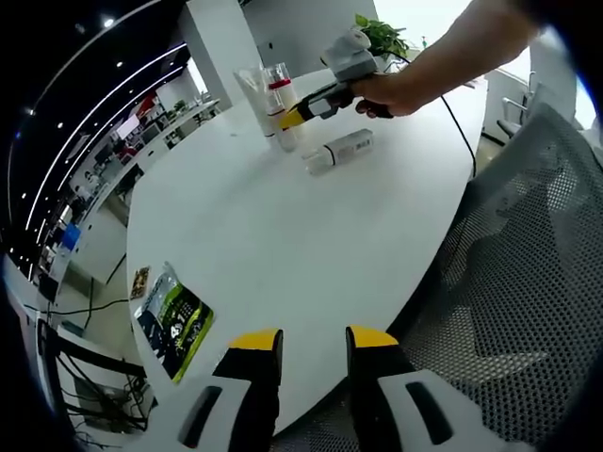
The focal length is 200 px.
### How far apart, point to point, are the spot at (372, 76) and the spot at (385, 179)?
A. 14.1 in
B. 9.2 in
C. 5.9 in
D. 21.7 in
C.

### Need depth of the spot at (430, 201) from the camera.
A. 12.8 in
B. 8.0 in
B.

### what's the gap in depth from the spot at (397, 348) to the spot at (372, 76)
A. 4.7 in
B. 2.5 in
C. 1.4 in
A.

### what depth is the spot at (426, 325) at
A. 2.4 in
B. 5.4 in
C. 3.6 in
B.

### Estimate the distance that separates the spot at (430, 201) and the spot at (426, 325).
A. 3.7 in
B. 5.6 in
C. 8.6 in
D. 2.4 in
B.

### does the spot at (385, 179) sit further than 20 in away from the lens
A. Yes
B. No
B.

